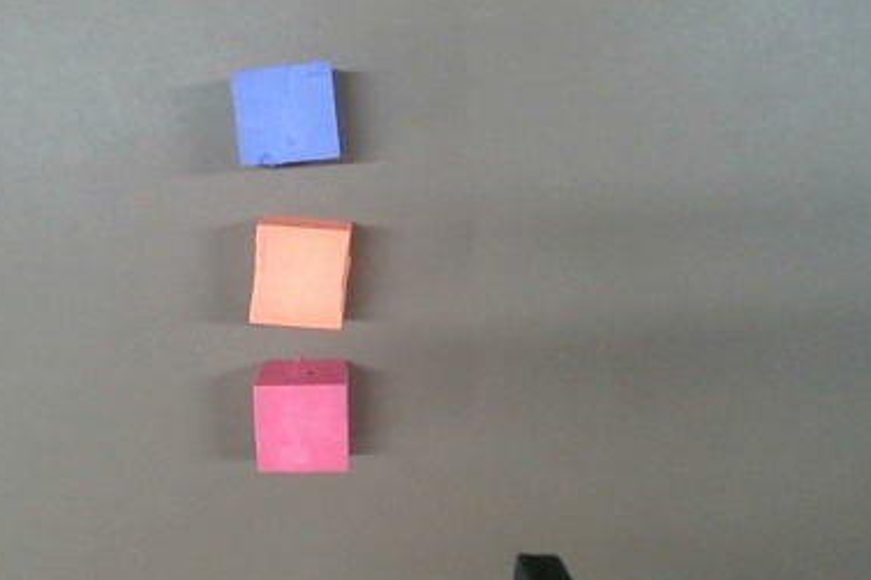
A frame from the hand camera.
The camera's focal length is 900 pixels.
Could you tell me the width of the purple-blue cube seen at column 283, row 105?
6.1 centimetres
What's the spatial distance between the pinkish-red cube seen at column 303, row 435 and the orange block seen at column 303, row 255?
11.7 centimetres
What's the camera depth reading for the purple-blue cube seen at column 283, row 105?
54.8 centimetres
